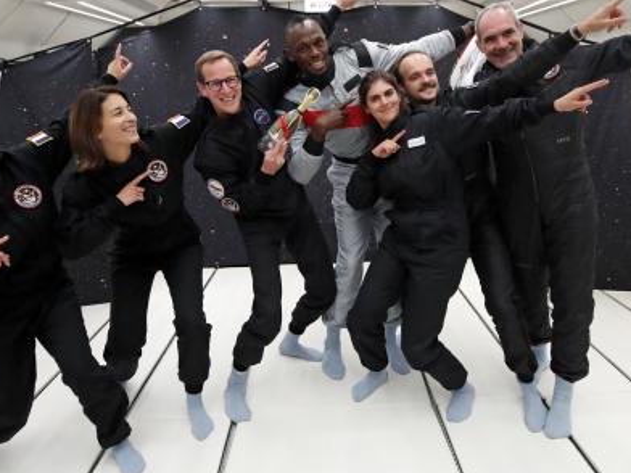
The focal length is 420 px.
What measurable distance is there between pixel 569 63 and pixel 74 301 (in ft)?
8.96

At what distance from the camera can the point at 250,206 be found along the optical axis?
228 centimetres

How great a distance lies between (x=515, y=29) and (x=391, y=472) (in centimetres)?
225

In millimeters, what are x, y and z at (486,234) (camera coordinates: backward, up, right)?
(-2249, 19, 945)

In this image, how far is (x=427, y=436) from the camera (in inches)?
90.3

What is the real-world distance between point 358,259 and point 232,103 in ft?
3.94

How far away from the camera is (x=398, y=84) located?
2.11 meters

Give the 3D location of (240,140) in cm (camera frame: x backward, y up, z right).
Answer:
(-227, 53, -40)

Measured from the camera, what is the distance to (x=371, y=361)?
2483 millimetres

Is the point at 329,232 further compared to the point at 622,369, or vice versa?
the point at 329,232

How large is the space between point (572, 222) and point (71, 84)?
164 inches

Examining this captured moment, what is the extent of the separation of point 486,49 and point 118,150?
1934mm

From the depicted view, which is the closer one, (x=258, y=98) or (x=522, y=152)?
(x=522, y=152)

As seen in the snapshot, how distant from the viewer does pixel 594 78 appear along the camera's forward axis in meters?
1.87

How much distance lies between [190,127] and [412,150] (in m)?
1.25

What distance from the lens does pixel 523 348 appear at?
2270 mm

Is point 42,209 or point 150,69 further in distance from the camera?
point 150,69

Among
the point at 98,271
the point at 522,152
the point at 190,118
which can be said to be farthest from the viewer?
the point at 98,271

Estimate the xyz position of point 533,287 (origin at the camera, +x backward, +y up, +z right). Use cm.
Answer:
(-227, -27, 121)

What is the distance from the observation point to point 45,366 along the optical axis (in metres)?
3.26

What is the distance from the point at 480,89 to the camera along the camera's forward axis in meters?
1.99

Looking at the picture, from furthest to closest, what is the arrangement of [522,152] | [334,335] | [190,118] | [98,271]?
1. [98,271]
2. [334,335]
3. [190,118]
4. [522,152]

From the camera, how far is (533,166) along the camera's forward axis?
78.1 inches
